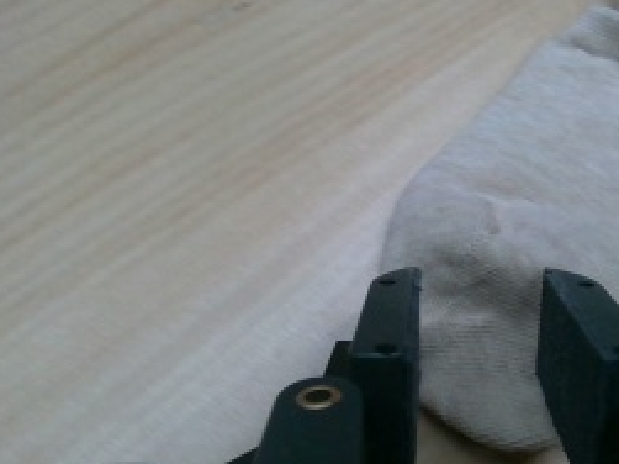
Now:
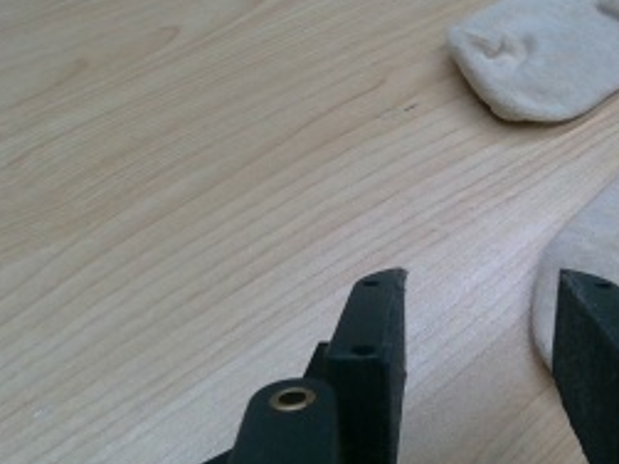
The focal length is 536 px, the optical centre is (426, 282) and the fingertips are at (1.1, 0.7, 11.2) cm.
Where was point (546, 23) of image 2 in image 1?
out of view
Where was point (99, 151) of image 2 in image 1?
out of view
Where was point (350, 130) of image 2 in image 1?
[160, 39]
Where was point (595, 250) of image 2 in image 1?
[466, 188]
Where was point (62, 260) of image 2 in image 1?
out of view
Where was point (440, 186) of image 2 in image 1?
[270, 108]
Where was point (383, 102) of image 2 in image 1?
[206, 1]
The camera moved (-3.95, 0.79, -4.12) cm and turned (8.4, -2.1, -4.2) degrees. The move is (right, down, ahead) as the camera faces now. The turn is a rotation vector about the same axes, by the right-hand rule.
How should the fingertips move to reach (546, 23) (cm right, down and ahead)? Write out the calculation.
Same point in image 1: out of view, so can't triangulate
Depth ≈ 25.3 cm
Right of the camera = (x − centre x) × depth / focal length = (546 − 426) × 25.3 / 536 = 5.7 cm
Down from the camera = (y − centre y) × depth / focal length = (23 − 282) × 25.3 / 536 = -12.2 cm
Offset = (right, down, depth) − fingertips = (5.7, -12.2, 25.3) − (1.1, 0.7, 11.2) = (4.6, -12.9, 14.1) cm
Between the fingers? no
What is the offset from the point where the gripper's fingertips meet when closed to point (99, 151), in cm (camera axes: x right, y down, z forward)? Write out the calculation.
Same point in image 1: out of view, so can't triangulate
Depth ≈ 20.1 cm
Right of the camera ≈ -12.4 cm
Down from the camera ≈ -5.0 cm
Offset = (right, down, depth) − fingertips = (-12.4, -5.0, 20.1) − (1.1, 0.7, 11.2) = (-13.5, -5.7, 8.9) cm
Between the fingers? no
